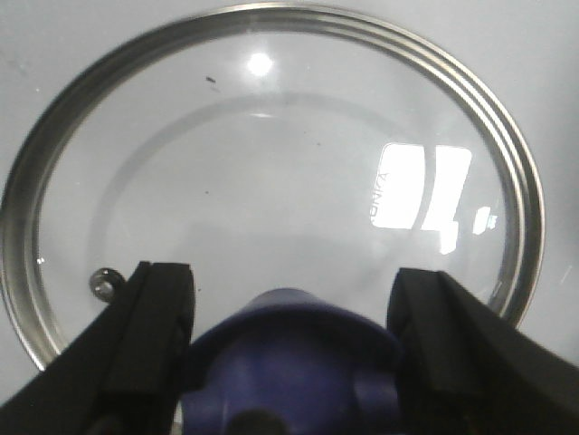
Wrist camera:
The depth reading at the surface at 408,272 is 11 centimeters.
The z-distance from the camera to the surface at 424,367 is 8 centimeters.
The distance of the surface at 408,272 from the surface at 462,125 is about 9 centimeters.
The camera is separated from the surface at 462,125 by 18 centimeters.
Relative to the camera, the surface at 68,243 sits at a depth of 18 centimeters.
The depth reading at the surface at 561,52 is 17 centimeters.
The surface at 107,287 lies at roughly 18 centimeters from the camera.
